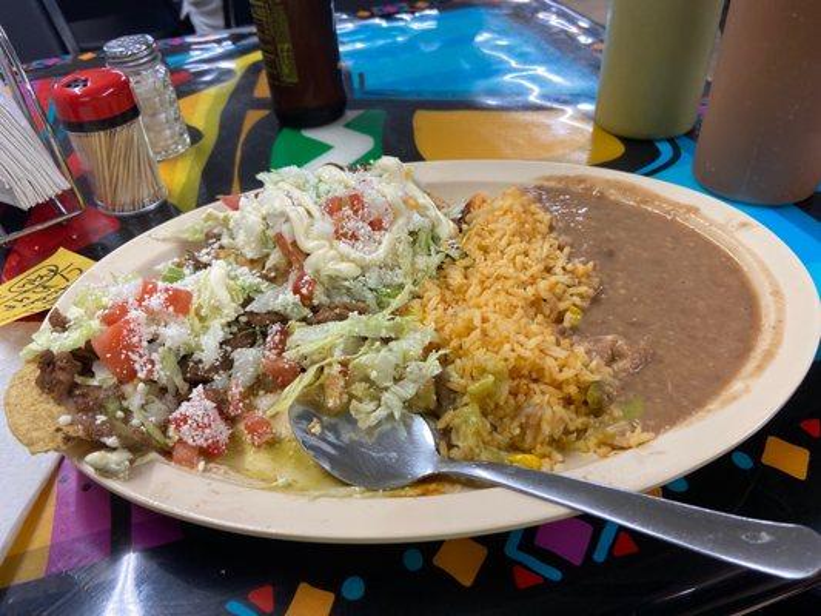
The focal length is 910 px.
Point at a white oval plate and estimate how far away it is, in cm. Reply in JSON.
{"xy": [509, 505], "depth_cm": 33.6}
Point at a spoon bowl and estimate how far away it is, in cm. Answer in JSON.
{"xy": [371, 448], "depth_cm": 36.8}
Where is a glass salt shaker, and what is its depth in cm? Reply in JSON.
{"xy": [151, 93], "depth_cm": 55.3}
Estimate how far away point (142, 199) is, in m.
0.52
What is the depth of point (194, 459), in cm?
37.0
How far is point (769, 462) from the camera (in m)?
0.37
